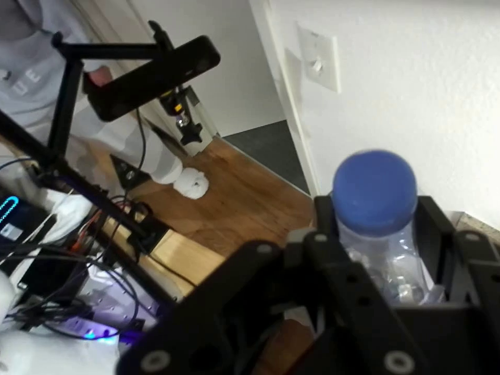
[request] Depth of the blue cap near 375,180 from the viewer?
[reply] ~5.9 inches.
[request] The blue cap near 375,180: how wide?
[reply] ~1.3 inches.
